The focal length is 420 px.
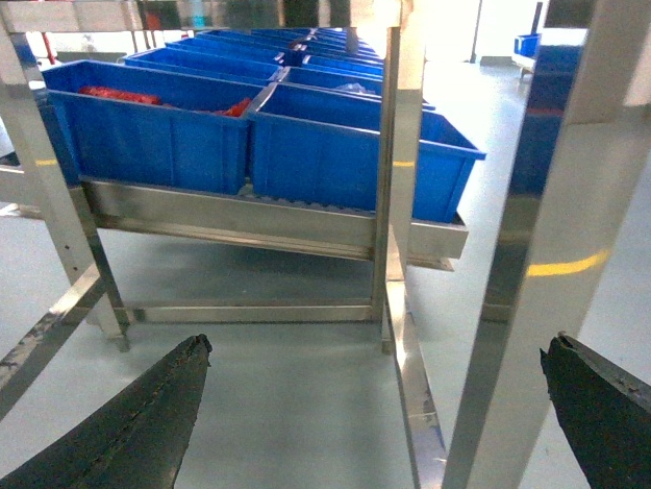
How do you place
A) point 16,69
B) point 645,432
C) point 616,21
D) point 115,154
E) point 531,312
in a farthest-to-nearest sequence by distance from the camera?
point 115,154 → point 16,69 → point 531,312 → point 616,21 → point 645,432

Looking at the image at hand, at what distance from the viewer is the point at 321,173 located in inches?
34.27

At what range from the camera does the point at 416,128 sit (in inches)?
26.75

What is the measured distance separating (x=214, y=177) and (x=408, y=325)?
489mm

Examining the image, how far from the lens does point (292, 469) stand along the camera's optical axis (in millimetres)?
667

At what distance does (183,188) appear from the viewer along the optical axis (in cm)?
87.8

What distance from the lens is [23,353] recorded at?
61.9 centimetres

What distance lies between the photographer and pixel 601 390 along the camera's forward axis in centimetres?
7.7

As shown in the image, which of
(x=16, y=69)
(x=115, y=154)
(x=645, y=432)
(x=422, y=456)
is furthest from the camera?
(x=115, y=154)

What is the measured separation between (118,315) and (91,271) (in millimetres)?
113

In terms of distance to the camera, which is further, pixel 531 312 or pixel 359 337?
pixel 359 337

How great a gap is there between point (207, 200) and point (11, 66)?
353mm

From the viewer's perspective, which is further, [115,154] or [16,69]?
[115,154]

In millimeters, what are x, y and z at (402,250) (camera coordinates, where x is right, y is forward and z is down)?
(141, 764, 12)

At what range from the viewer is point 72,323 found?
0.71 m

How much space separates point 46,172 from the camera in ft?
2.29

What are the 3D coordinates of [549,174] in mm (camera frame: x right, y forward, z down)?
(89, 164, -28)

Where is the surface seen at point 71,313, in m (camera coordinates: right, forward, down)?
(-0.430, 0.713, 0.117)

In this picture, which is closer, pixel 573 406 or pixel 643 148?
pixel 573 406

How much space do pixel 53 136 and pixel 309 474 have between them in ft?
2.23

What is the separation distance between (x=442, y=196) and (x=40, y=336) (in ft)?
2.50

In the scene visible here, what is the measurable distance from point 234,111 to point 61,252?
50.1cm

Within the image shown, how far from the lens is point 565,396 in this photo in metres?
0.09
